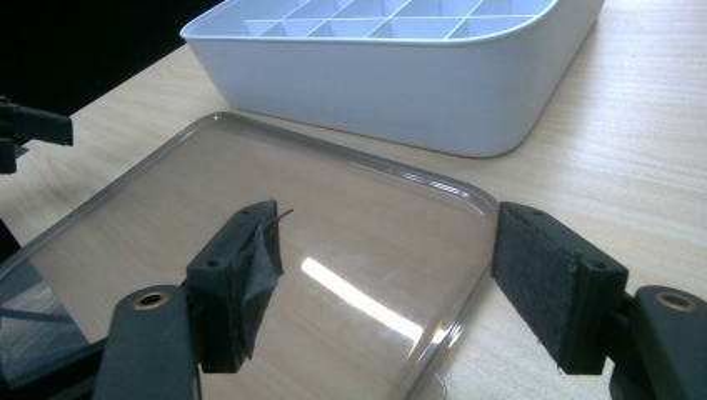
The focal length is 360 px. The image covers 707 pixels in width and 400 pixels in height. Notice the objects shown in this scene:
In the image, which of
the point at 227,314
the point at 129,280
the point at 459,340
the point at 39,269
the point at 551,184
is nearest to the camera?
the point at 227,314

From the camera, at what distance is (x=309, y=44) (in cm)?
23.4

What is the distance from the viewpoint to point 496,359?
0.487 feet

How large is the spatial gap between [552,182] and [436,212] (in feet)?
0.216

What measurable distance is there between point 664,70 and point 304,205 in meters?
0.253

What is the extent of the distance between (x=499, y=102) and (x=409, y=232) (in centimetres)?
8.5

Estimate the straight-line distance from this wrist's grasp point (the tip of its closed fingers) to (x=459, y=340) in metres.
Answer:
0.080

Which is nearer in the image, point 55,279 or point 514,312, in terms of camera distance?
point 514,312

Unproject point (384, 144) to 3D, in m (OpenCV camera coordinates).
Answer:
(0.023, -0.040, 0.261)

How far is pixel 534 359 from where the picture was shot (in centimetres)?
14.5

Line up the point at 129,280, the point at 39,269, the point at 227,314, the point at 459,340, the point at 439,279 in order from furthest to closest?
the point at 39,269, the point at 129,280, the point at 439,279, the point at 459,340, the point at 227,314

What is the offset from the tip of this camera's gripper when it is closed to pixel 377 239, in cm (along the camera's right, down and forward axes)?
(0.5, 1.6, 9.3)

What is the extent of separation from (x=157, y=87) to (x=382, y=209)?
37.7 cm

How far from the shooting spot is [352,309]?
18.1cm

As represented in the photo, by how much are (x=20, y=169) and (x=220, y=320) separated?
47.2cm

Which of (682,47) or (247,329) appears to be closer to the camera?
(247,329)

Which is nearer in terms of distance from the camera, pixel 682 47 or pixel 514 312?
pixel 514 312

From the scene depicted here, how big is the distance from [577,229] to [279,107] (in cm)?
23.9

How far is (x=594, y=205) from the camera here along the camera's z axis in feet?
0.604

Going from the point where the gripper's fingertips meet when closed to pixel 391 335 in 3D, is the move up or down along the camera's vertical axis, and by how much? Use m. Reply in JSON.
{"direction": "down", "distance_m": 0.056}

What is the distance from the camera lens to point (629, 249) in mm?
164

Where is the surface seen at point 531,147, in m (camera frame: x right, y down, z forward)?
(0.109, -0.032, 0.222)

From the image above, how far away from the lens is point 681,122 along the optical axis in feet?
0.673

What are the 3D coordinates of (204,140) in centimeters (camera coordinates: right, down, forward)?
(-13.6, -5.4, 33.0)

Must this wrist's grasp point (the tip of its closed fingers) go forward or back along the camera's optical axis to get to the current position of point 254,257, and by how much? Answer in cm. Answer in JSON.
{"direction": "back", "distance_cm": 3.2}

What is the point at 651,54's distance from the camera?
0.252 meters

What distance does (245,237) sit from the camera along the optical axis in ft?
0.258
